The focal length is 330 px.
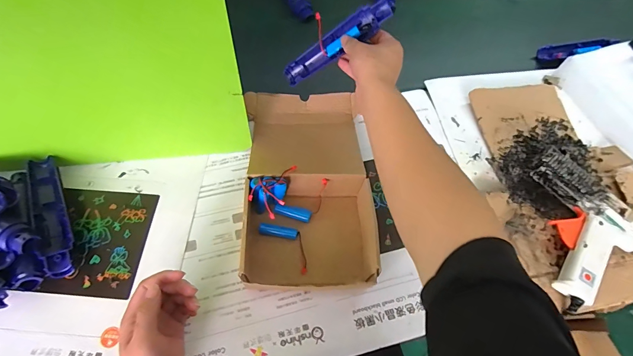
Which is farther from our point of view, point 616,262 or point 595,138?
point 595,138

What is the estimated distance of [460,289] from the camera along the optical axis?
0.245 m

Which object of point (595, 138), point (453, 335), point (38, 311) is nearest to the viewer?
point (453, 335)

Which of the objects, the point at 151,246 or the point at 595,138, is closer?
the point at 151,246

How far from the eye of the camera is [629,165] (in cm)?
52.8

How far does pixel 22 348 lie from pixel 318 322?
34.9 cm

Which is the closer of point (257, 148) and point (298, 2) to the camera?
point (257, 148)

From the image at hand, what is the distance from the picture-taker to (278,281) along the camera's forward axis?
424 mm

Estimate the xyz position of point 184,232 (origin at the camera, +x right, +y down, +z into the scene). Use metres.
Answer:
(-0.181, 0.075, 0.448)

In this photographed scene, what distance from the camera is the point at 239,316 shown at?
40.0 cm

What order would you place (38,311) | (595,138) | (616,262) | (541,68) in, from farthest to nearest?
(541,68), (595,138), (616,262), (38,311)

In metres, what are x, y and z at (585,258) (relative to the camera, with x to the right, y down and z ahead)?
(0.343, 0.103, 0.435)

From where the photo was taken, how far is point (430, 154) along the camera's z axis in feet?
1.154

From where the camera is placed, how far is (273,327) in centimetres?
39.7

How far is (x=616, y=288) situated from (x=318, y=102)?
19.09 inches

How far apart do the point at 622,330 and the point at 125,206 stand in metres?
1.539

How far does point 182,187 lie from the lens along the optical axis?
479 mm

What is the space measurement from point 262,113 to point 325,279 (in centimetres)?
27.5

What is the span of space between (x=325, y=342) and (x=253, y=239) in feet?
0.514

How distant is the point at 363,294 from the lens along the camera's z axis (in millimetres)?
422

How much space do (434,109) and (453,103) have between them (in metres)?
0.038

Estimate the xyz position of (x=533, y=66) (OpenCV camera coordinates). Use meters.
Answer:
(0.417, -0.214, 0.669)

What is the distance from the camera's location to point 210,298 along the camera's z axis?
41.2 centimetres
